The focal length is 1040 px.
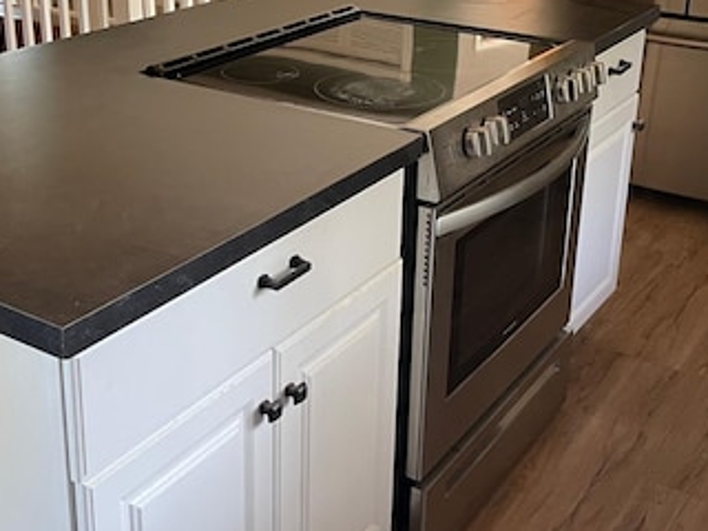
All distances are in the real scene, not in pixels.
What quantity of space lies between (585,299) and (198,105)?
1332mm

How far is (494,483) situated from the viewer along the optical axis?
2.25 m

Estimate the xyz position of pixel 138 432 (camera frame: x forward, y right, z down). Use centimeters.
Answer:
(122, -25, 19)

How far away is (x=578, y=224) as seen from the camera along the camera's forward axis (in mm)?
2370

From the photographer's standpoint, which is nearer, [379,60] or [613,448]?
[379,60]

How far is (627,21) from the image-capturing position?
7.89 ft

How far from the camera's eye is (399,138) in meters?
1.58

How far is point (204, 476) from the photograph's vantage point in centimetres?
136

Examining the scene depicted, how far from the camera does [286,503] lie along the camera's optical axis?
1574 millimetres

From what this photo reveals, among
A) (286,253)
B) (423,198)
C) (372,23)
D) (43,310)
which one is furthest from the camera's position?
(372,23)

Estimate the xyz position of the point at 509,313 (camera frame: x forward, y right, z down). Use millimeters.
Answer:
(2112, 310, 92)

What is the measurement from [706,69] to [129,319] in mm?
2915

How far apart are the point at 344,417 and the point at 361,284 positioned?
219 mm

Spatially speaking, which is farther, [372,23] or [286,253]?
[372,23]

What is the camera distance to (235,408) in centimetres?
139

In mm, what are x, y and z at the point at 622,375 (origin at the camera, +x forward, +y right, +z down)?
(2742, 687, 276)

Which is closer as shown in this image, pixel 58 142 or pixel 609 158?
pixel 58 142

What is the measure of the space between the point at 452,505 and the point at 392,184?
75 centimetres

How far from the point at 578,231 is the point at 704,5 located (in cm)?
150

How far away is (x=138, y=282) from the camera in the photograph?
112cm

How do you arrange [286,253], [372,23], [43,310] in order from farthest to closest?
[372,23] > [286,253] > [43,310]

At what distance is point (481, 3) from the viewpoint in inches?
100.0

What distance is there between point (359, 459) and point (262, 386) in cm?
38
